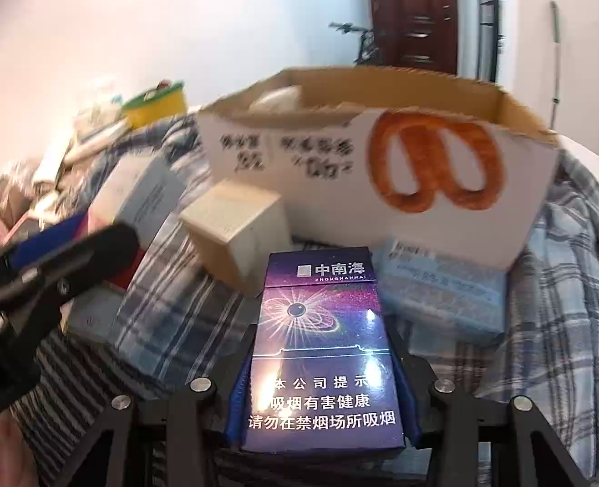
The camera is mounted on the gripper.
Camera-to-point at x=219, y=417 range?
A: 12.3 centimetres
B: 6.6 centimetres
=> B
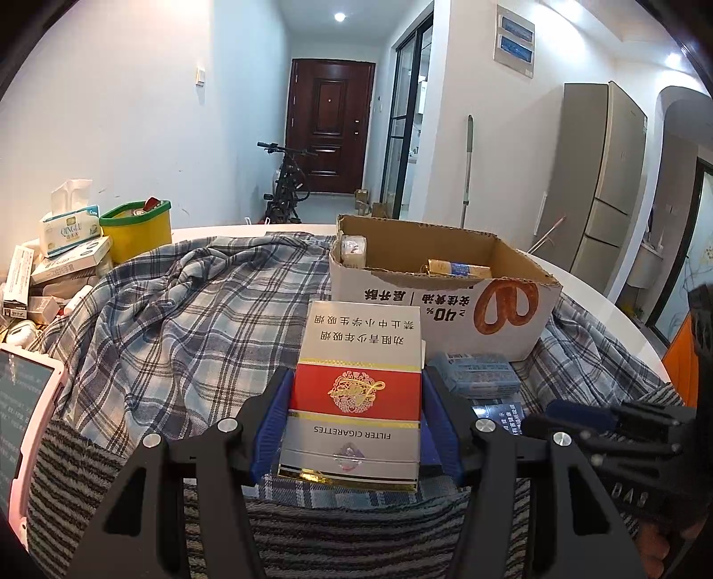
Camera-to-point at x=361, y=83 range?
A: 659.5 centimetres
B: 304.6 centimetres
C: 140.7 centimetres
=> B
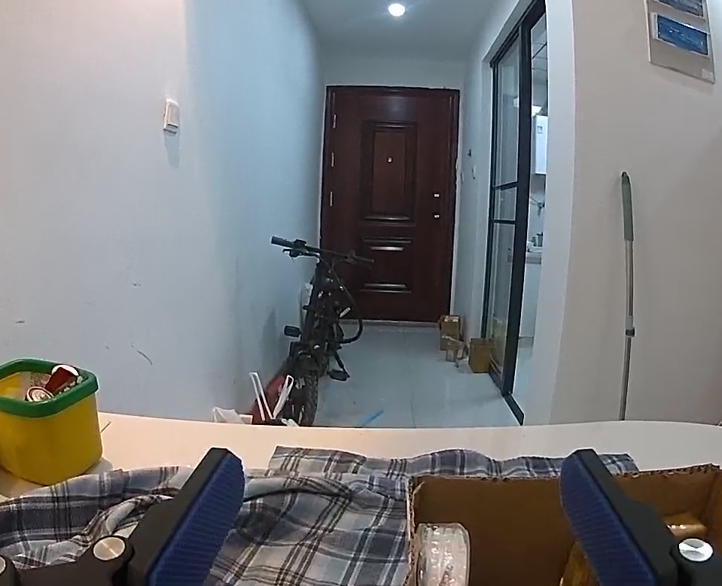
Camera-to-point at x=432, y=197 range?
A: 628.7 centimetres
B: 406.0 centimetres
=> B
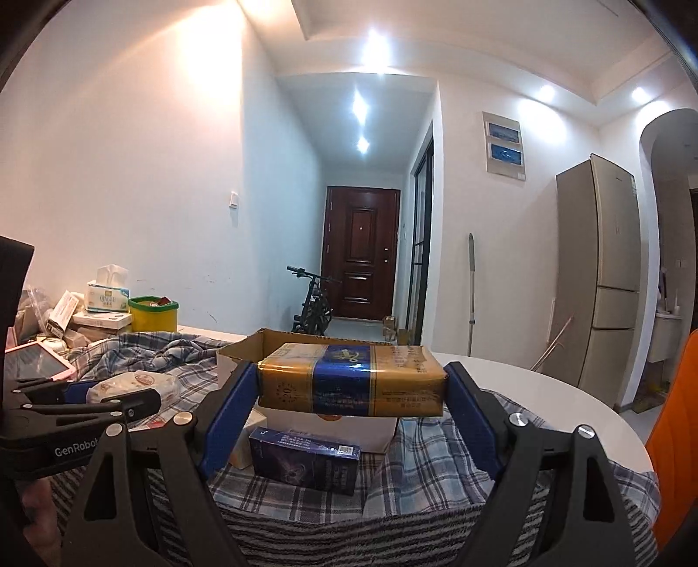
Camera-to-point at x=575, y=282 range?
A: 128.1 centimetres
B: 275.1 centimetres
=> A
